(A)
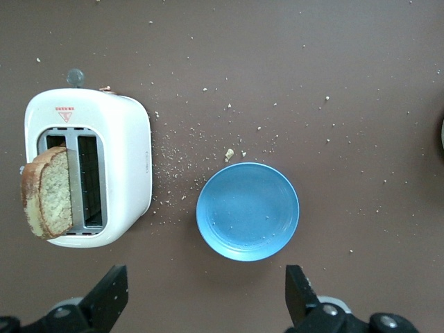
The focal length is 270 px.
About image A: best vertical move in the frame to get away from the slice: down
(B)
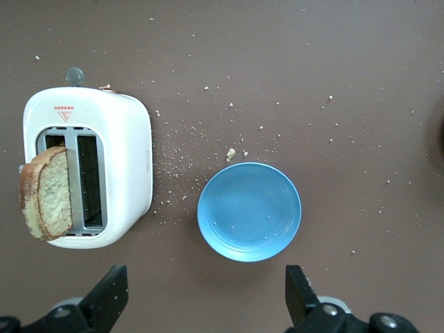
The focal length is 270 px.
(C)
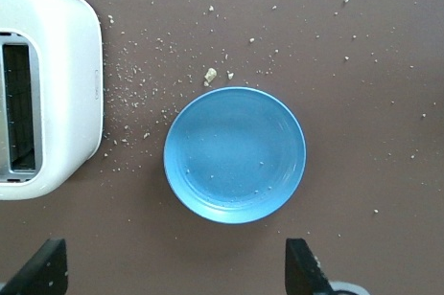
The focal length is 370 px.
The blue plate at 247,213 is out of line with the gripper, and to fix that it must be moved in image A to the left.
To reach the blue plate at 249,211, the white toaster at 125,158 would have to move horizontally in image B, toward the right.
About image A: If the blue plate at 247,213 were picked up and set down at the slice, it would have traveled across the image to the left.
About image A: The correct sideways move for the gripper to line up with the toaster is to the left.
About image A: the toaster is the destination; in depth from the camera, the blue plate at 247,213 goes closer
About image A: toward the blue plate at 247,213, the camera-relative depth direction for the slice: farther
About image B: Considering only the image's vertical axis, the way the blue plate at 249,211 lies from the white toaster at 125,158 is down.
